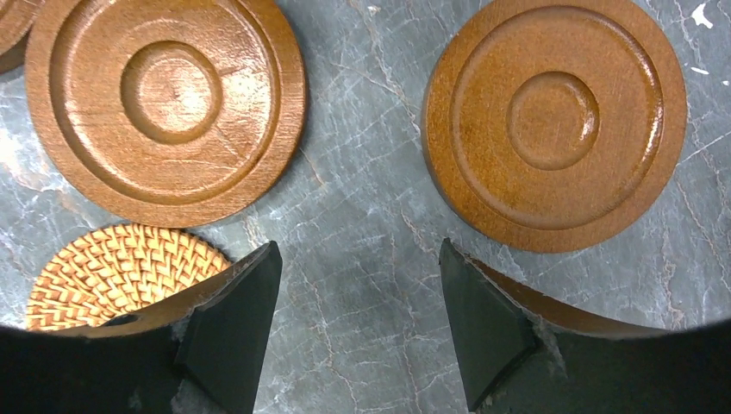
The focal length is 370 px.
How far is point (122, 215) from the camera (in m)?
0.153
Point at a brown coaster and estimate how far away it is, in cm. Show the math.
Location: (554, 105)
Edges: (424, 125), (684, 125)
Span in the image = 684 - 424 = 260 px
Real span ~ 10.9 cm
Distance = focal length * real span / span in the image = 370 * 10.9 / 260 = 15.5 cm
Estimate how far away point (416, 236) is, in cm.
16.8
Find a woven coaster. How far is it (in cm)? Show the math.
Location: (128, 265)
Edges: (27, 305), (197, 238)
Span in the image = sqrt((197 - 27)**2 + (305 - 238)**2) = 183 px
Real span ~ 8.1 cm
Distance = focal length * real span / span in the image = 370 * 8.1 / 183 = 16.4 cm
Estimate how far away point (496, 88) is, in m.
0.151
